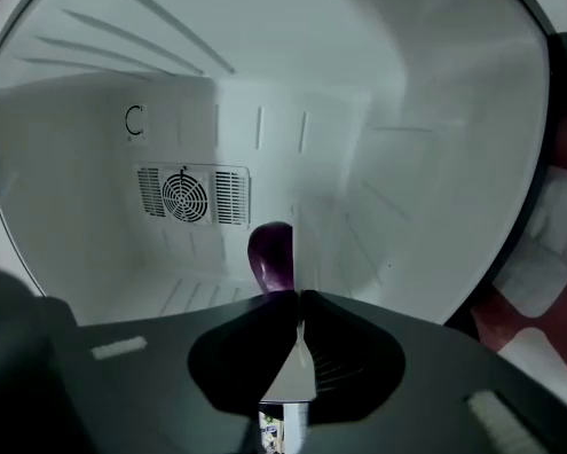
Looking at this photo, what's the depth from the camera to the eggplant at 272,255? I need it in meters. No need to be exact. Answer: 0.12 meters.
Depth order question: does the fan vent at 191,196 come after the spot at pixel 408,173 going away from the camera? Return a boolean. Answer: True
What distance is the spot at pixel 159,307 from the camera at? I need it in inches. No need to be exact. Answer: 11 inches.
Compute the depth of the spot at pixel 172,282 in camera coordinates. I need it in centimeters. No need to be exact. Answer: 34 centimeters.
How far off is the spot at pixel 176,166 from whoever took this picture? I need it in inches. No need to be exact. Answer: 10 inches.
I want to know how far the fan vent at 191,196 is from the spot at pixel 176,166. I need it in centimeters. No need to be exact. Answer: 6 centimeters.
